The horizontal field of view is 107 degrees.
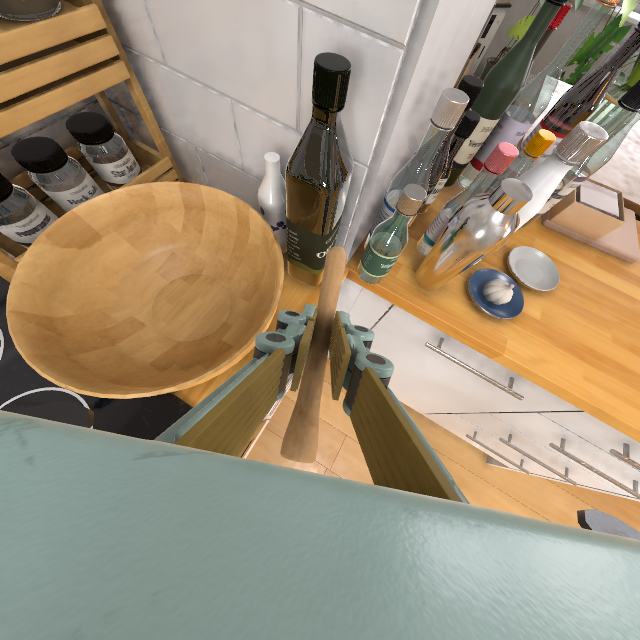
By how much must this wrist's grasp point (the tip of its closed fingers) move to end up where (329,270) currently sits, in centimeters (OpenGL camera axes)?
(0.7, 6.1, -4.0)

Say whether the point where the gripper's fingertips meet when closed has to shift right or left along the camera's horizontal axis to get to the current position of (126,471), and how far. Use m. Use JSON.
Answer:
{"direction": "left", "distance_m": 0.023}

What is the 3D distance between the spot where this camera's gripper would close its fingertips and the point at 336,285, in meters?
0.059

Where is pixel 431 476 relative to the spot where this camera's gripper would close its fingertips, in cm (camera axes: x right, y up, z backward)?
(2.8, -3.2, 13.6)

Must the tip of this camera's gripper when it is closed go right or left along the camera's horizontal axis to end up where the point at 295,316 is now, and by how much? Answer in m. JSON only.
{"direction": "left", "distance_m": 0.020}

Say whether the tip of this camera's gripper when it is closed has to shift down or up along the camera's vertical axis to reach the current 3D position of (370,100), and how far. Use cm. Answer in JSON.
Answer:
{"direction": "up", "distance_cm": 24.5}

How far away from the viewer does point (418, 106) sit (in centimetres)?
31.8

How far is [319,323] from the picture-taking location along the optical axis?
0.712 ft

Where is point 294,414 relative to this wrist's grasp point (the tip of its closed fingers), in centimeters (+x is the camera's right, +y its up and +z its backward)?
(-2.3, -6.4, 1.5)

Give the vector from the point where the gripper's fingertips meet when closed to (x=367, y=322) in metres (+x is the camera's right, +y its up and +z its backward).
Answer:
(0.139, 0.003, -0.495)

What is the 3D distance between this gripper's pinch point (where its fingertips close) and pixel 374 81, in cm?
25.9

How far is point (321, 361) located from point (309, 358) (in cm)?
1.1

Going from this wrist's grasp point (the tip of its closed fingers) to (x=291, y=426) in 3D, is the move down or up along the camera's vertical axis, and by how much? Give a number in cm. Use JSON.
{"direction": "down", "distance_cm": 7.1}

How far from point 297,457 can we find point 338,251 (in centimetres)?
19.3

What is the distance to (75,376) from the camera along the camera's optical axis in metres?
0.272

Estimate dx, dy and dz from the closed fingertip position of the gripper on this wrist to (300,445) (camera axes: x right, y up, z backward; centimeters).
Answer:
(-1.7, -8.1, 2.9)

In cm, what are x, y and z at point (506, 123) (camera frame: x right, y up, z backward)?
(40.8, 43.0, -51.1)

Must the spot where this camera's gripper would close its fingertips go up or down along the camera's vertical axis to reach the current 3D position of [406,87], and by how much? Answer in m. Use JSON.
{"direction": "up", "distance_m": 0.241}

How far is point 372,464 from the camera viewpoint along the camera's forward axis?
0.313ft
